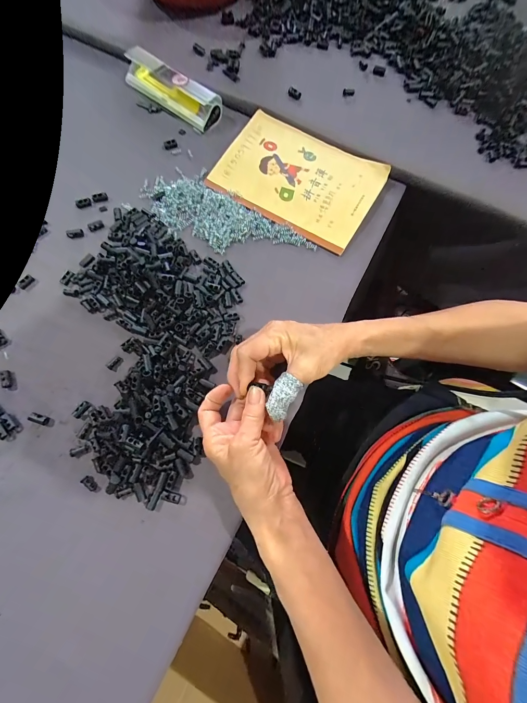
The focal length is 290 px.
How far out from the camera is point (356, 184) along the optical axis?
0.392m

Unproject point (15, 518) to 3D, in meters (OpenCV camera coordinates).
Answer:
(-0.244, 0.165, 0.289)

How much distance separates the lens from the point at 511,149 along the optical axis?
408 millimetres

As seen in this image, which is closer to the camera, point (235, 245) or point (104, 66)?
point (235, 245)

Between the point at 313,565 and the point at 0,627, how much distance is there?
0.953 ft

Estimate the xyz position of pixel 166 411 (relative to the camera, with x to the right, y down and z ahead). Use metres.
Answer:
(-0.097, 0.060, 0.293)

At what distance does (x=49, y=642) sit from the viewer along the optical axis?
0.882 feet

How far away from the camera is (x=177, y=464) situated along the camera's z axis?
29.4 cm

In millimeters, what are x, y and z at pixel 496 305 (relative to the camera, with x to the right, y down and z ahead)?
(244, -48, 306)

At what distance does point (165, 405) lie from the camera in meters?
0.294

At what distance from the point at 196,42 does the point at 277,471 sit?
0.615 meters

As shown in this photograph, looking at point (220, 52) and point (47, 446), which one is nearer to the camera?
point (47, 446)

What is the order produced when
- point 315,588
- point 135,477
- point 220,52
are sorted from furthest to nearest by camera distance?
point 220,52 → point 135,477 → point 315,588

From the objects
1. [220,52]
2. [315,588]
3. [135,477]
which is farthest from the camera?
[220,52]

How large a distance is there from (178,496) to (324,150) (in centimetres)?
47.3

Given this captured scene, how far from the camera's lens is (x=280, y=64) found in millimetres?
445

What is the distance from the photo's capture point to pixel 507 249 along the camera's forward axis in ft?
1.380

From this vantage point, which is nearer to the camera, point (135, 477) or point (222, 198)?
point (135, 477)

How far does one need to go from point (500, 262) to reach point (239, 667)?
0.864 metres

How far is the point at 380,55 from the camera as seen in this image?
1.487ft

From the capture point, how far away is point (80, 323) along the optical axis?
1.128 ft

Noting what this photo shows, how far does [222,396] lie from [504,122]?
21.32 inches

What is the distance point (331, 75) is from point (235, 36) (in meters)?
0.168
